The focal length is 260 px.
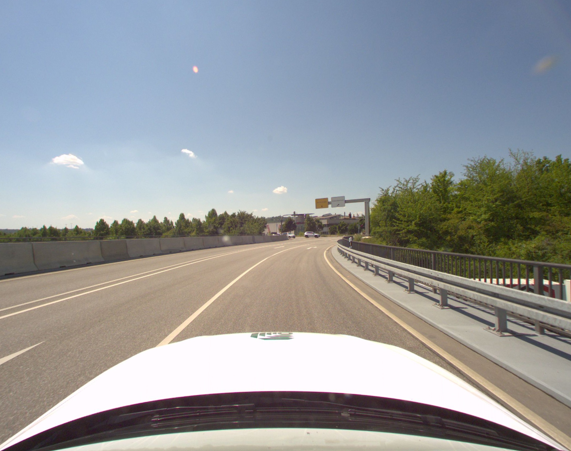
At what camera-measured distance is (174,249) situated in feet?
66.8

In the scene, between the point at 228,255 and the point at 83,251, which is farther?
the point at 228,255

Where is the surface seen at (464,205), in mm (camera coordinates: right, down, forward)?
(21688, -2337, 33298)

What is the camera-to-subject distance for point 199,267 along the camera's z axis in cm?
1197

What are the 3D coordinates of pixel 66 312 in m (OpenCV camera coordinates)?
(-4.40, 1.72, 4.83)

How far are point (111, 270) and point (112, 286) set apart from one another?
447 cm

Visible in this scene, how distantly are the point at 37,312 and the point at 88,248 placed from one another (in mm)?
8904

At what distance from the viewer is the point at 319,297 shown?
21.3ft

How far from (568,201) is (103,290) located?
140ft

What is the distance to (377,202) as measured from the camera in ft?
136

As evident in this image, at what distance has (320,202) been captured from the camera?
53.4m

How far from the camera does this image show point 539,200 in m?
32.2

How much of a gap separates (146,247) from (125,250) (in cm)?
209

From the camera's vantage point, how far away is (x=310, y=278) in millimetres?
9199

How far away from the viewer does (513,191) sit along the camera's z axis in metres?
33.9

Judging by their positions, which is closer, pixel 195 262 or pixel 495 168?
pixel 195 262

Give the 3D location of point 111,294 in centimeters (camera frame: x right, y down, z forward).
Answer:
(-457, 178, 639)

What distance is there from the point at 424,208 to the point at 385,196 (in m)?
6.66

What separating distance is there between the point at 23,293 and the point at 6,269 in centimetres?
357

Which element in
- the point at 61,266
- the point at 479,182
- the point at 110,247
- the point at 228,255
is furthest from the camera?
the point at 479,182

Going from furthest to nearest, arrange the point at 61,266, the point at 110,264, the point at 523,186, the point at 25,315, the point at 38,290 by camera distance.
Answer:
the point at 523,186 → the point at 110,264 → the point at 61,266 → the point at 38,290 → the point at 25,315

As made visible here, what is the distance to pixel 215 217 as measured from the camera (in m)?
69.3

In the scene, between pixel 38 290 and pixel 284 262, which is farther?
pixel 284 262
